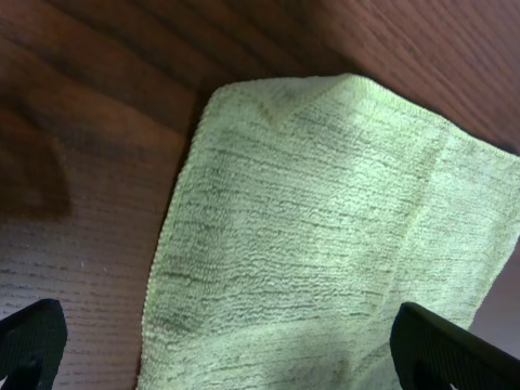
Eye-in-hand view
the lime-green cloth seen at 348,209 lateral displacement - right: 6 cm
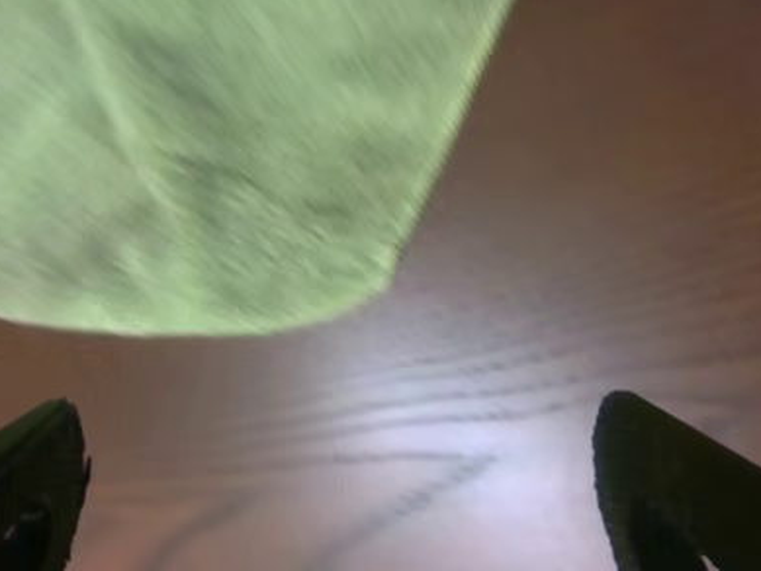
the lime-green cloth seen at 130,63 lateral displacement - left: 8 cm
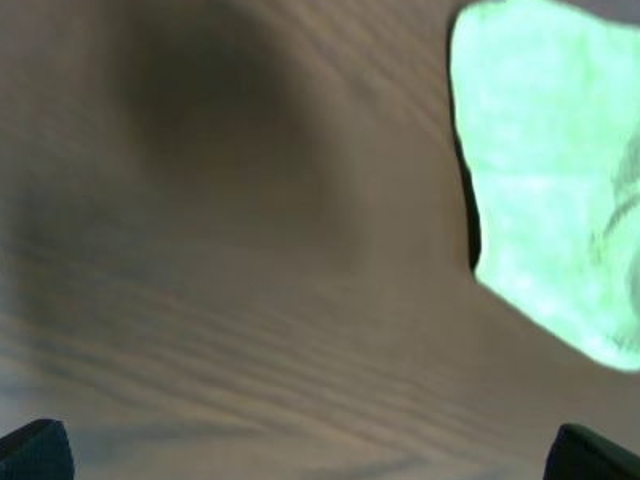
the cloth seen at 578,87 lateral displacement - right: 21 cm
